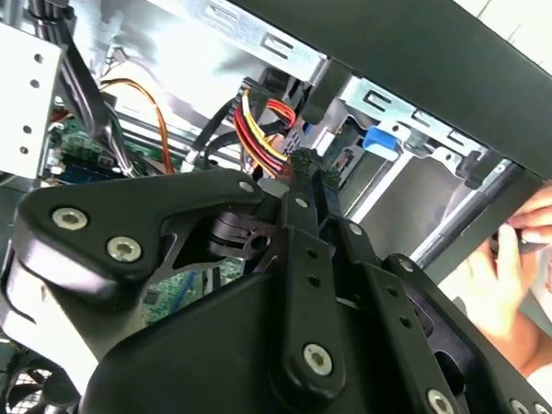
Along the camera's viewing axis, the point at (x=37, y=38) is 13 centimetres out.
The point at (x=512, y=64) lies at roughly 14 centimetres from the camera.
The z-distance from the camera to the point at (x=361, y=114) is 17 centimetres.
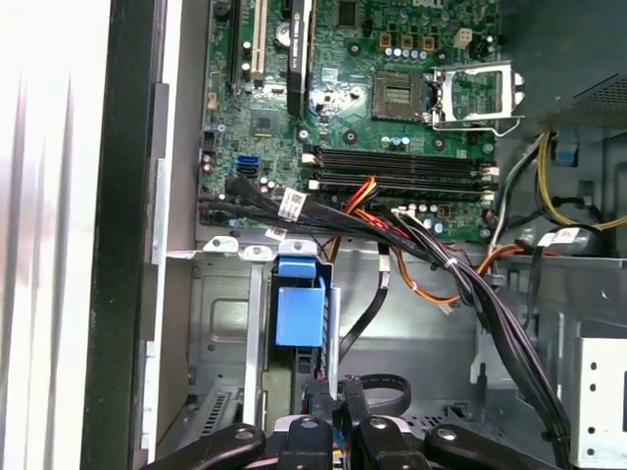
Along the camera's viewing axis, the point at (x=322, y=295) is 18 centimetres out.
The point at (x=164, y=345) lies at roughly 24 centimetres from the camera.
The z-distance from the camera to the point at (x=355, y=132) is 32 centimetres.
